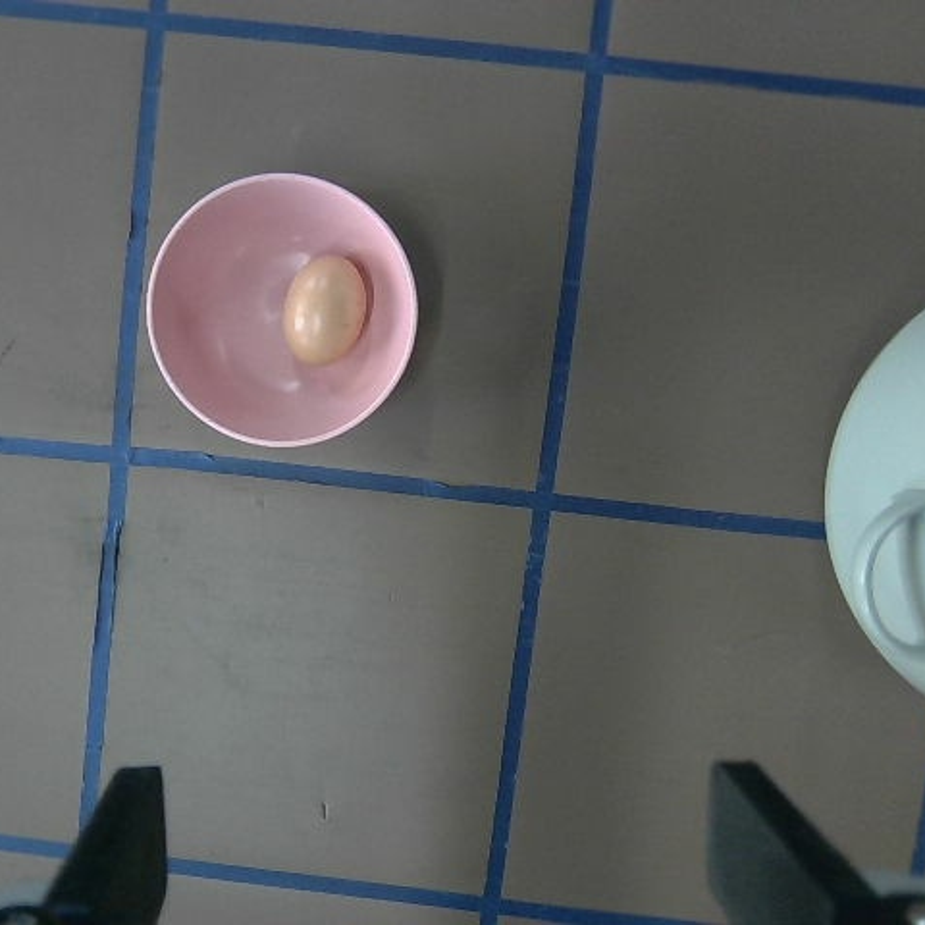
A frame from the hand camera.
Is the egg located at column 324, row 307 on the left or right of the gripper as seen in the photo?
Left, judging by the image.
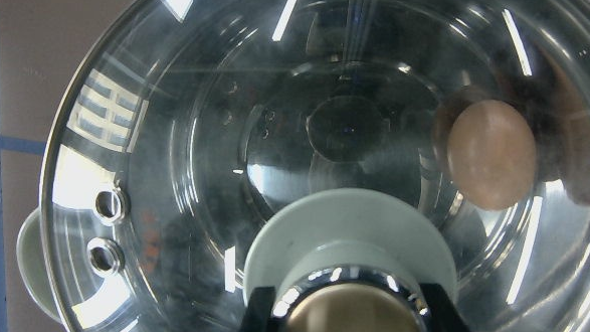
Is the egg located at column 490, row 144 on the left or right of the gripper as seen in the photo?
Right, judging by the image.
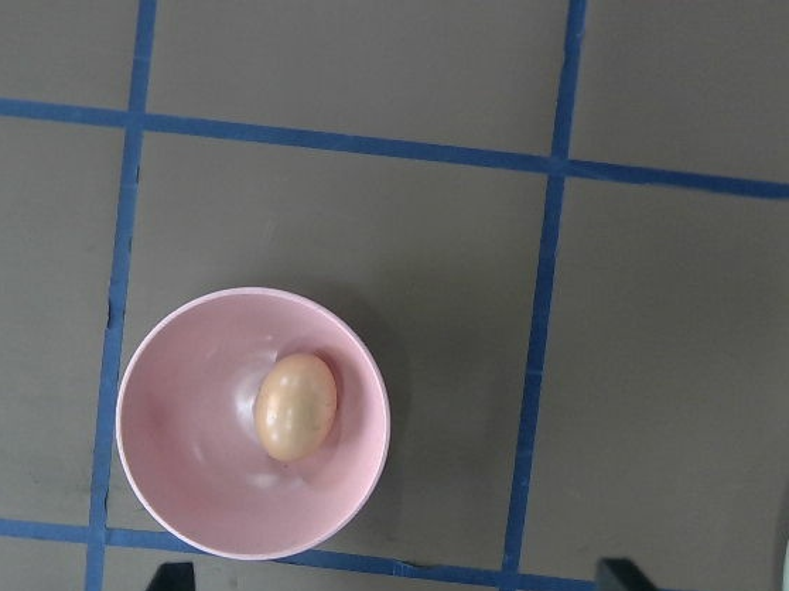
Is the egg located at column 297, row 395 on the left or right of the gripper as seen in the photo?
Left, judging by the image.
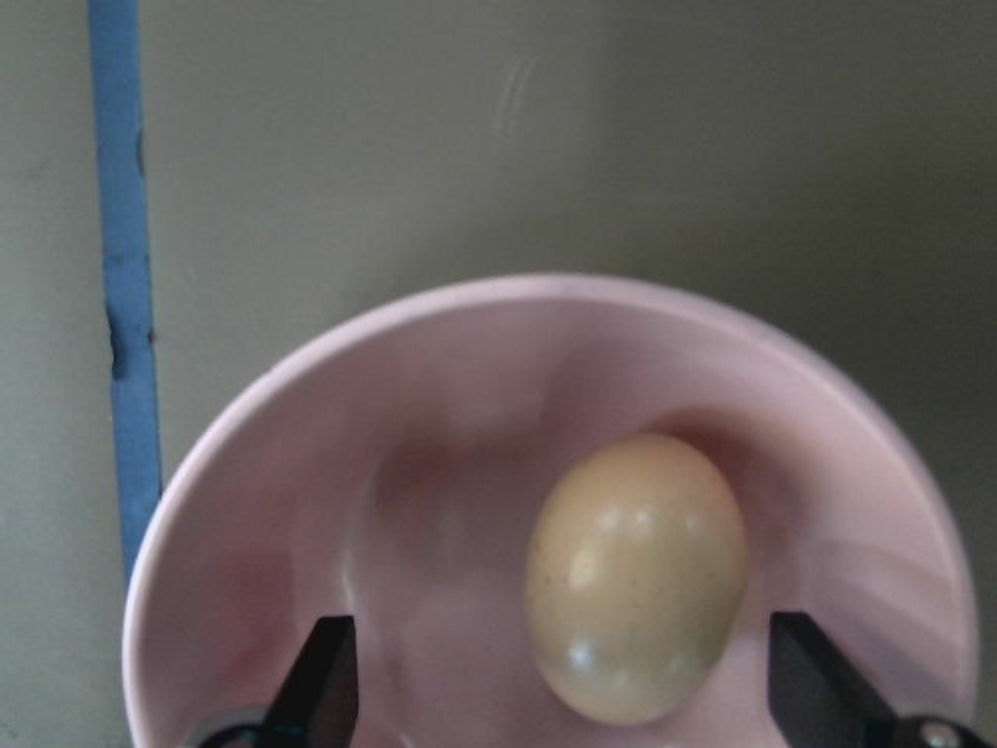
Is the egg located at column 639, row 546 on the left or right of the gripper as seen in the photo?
Right, judging by the image.
